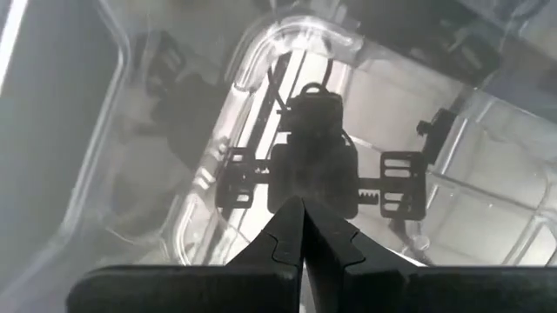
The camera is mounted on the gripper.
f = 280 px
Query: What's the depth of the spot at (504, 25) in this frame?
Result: 12.0 cm
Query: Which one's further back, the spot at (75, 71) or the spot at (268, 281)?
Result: The spot at (75, 71)
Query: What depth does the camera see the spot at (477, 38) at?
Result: 12.2 cm
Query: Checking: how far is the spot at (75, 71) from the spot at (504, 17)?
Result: 20.5 cm
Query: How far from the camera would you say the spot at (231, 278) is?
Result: 3.4 cm
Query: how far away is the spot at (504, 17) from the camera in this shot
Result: 11.9 cm
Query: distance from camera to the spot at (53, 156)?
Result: 15.5 cm
